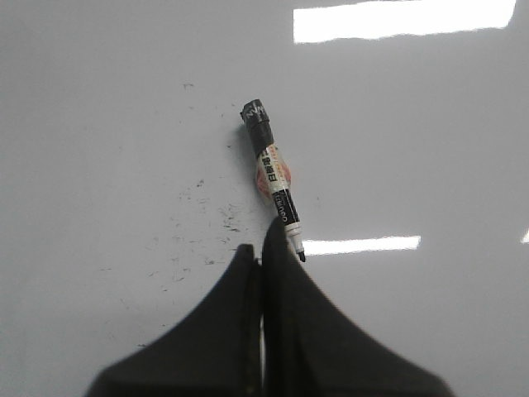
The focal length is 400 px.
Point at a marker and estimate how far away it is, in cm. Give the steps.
Position in the image: (273, 174)
Edge pixels: (257, 186), (290, 178)
Span in pixels = √((290 - 257)² + (186 - 178)²) = 34 px
Real span ≈ 2.8 cm
Distance from the camera = focal length · real span / span in pixels = 400 · 2.8 / 34 = 32.9 cm
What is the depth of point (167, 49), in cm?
37.5
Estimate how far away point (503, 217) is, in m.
0.344
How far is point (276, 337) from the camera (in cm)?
8.7
